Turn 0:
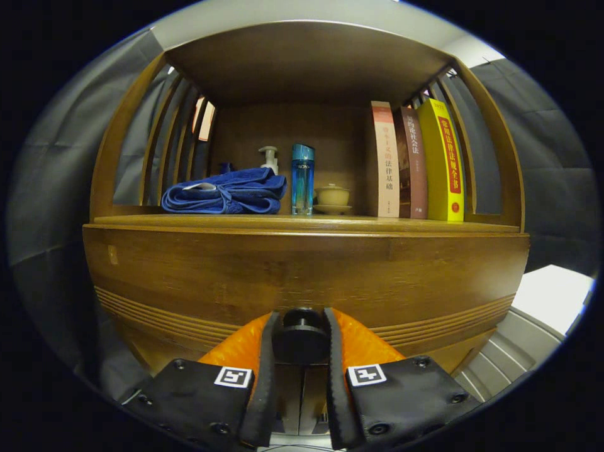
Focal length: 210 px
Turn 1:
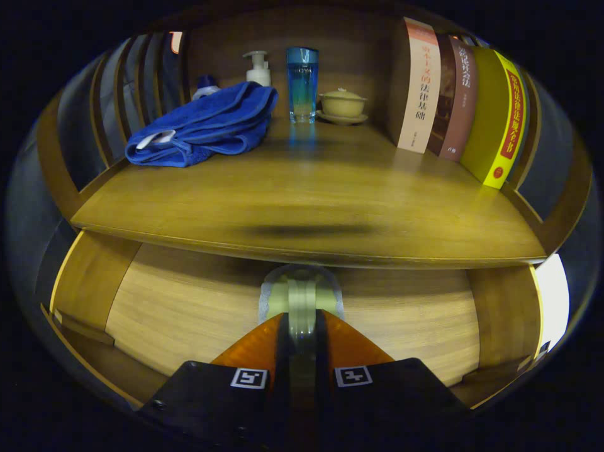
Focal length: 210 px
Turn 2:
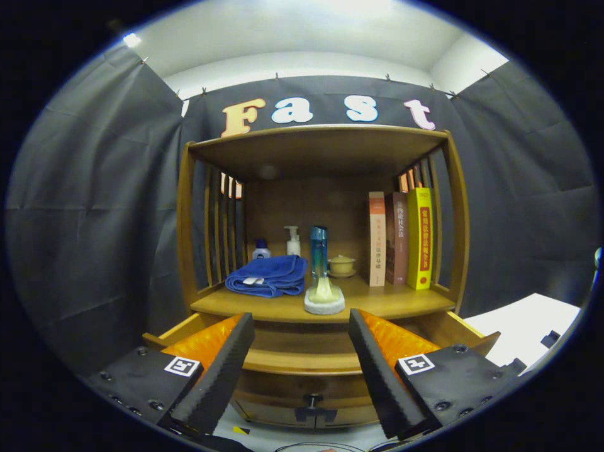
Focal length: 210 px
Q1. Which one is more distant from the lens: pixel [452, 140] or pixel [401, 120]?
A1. pixel [401, 120]

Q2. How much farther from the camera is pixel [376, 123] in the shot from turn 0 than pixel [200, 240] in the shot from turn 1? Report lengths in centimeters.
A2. 22.9

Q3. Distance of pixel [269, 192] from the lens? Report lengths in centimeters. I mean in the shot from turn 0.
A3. 28.9

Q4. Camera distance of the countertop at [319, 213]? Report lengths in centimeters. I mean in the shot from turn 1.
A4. 13.0

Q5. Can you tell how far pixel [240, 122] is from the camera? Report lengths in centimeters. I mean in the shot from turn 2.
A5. 121.4

